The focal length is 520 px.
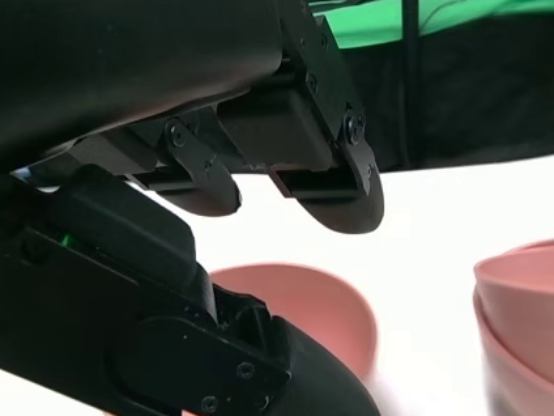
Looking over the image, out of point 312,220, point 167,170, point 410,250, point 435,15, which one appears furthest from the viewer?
point 435,15

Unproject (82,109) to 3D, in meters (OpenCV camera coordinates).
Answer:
(-0.024, -0.012, 0.066)

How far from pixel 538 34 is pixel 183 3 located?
78.2cm

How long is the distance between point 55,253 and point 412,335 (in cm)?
24.9

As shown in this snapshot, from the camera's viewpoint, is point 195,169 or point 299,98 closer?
point 299,98

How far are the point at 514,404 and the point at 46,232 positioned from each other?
0.182 meters

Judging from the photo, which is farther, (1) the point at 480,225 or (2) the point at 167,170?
(1) the point at 480,225

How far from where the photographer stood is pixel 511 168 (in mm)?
484

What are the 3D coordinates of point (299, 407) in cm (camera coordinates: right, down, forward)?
(0.5, 4.0, 10.3)

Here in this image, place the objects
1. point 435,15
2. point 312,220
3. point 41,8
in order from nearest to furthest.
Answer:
point 41,8 → point 312,220 → point 435,15

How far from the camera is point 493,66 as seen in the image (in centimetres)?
74.3

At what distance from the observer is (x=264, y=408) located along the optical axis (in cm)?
10.0

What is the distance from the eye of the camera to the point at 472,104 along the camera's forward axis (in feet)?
2.504

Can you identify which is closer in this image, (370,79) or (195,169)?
(195,169)

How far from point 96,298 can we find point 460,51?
76.2 centimetres

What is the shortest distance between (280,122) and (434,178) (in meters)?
0.402

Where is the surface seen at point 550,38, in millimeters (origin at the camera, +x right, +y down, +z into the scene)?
(389, -241, 718)

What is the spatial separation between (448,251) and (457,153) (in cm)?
45.8

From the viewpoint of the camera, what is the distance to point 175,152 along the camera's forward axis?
146mm

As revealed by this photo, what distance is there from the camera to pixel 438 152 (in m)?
0.791

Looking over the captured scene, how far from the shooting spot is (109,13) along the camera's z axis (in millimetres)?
65

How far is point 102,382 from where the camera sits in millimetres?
91

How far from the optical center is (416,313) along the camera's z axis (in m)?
0.312
